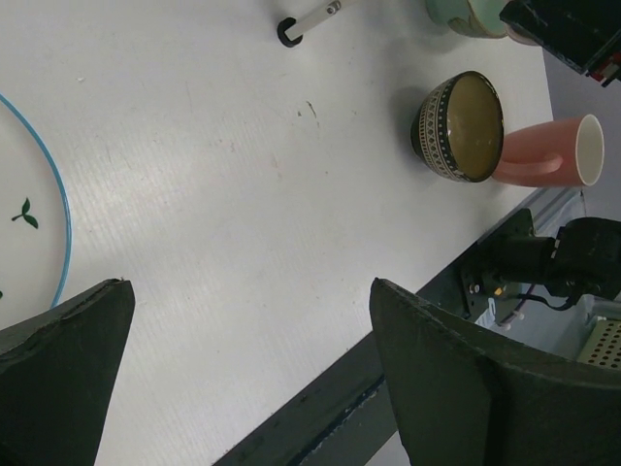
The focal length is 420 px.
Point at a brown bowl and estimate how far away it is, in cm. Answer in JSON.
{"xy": [457, 131], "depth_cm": 44.1}
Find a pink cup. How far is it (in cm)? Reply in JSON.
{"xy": [551, 150], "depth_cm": 48.3}
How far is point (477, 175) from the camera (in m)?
0.444
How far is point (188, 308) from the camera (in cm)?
32.5
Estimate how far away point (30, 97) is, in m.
0.261
